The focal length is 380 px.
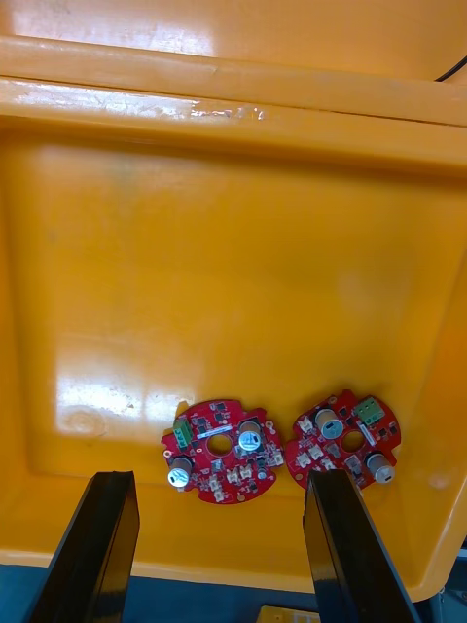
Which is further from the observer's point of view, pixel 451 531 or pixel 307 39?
pixel 451 531

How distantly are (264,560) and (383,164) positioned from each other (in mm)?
277

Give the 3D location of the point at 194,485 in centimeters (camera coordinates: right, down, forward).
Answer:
(-2.4, 14.6, 30.4)

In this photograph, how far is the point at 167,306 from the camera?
264 mm

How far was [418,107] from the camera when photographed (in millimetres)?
161

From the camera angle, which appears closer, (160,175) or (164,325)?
(160,175)

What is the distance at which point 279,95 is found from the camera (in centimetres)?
16.2

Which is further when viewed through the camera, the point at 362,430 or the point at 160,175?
the point at 362,430

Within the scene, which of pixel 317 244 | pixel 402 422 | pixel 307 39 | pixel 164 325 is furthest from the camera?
pixel 402 422

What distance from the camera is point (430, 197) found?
0.766ft

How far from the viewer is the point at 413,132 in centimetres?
16.3

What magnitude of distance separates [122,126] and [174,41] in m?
0.080

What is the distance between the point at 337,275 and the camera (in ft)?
0.830

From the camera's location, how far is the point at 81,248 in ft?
0.826

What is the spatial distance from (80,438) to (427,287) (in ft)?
0.934

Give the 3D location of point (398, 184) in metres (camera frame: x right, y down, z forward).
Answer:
(0.106, -0.072, 0.232)

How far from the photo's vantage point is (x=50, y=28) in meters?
0.208

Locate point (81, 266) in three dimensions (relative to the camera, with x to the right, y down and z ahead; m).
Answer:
(-0.096, -0.024, 0.256)

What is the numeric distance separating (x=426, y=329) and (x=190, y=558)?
0.235 metres

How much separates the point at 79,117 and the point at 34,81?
24 mm

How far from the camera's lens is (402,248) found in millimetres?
245

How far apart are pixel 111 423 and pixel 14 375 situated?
0.082 m

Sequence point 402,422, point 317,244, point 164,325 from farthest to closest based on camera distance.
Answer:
point 402,422, point 164,325, point 317,244
